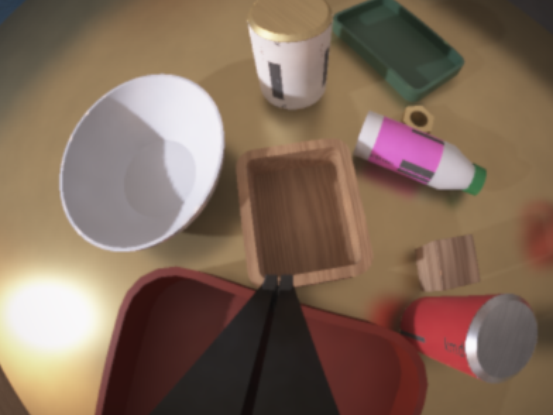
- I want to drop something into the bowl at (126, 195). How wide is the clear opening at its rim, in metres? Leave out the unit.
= 0.17
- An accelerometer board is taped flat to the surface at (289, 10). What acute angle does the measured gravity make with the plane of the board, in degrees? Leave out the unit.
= 90
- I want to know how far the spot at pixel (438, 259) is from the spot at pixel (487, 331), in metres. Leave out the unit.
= 0.10
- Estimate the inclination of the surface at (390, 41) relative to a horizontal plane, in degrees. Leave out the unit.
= 0
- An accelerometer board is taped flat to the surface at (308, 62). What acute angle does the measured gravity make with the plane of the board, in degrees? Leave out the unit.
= 0
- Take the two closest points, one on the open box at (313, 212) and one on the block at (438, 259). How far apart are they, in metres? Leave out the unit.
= 0.05
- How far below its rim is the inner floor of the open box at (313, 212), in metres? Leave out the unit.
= 0.04
